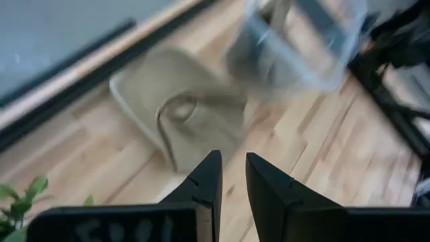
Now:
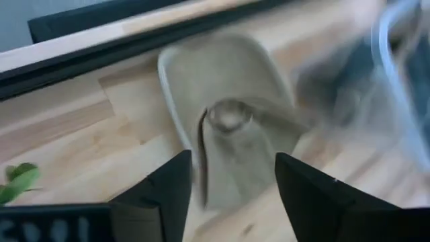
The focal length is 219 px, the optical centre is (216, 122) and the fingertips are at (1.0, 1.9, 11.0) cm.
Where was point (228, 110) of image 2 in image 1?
[178, 105]
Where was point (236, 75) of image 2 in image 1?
[175, 77]
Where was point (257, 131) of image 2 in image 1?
[206, 112]
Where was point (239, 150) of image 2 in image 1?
[197, 131]
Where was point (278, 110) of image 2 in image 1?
[215, 91]
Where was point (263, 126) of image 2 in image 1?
[209, 106]
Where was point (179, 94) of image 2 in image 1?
[135, 105]
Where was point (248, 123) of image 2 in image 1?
[196, 108]
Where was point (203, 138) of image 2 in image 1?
[163, 130]
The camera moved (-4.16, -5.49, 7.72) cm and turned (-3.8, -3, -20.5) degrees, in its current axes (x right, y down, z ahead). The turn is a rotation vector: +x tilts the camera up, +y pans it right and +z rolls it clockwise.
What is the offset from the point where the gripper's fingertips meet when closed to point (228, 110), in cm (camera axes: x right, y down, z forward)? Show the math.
Match in image 1: (178, 105)
Lens distortion: small
Without the rotation = (178, 105) rotated by (3.8, 3, 20.5) degrees = (200, 80)
Shift in y = 80 − 110 = -30 px
Pixels from centre = 80 − 122 = -42 px
Depth = (focal length × move down − pixels from centre × move ahead) ÷ shift = (219 × (-5.49) − (-42) × 7.72) ÷ (-30) = (-1202.31 − (-324.24)) ÷ (-30) = -878.07 ÷ (-30) = 29.3 cm
Right of the camera = (x − centre x) × depth ÷ focal length = (228 − 216) × 29.3 ÷ 219 = 1.6 cm
Down from the camera = (y − centre y) × depth ÷ focal length = (110 − 122) × 29.3 ÷ 219 = -1.6 cm
Offset = (right, down, depth) − fingertips = (1.6, -1.6, 29.3) − (1.0, 1.9, 11.0) = (0.6, -3.5, 18.3) cm
Between the fingers? no
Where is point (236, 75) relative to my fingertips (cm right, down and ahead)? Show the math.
Match in image 1: (175, 77)
Lens distortion: small
Without the rotation = (175, 77) rotated by (3.8, 3, 20.5) degrees = (207, 53)
Shift in x = 207 − 236 = -29 px
Pixels from centre = 207 − 216 = -9 px
Depth = (focal length × move right − pixels from centre × move ahead) ÷ shift = (219 × (-4.16) − (-9) × 7.72) ÷ (-29) = (-911.04 − (-69.48)) ÷ (-29) = -841.56 ÷ (-29) = 29.0 cm
Right of the camera = (x − centre x) × depth ÷ focal length = (236 − 216) × 29.0 ÷ 219 = 2.6 cm
Down from the camera = (y − centre y) × depth ÷ focal length = (75 − 122) × 29.0 ÷ 219 = -6.2 cm
Offset = (right, down, depth) − fingertips = (2.6, -6.2, 29.0) − (1.0, 1.9, 11.0) = (1.6, -8.1, 18.0) cm
Between the fingers? no
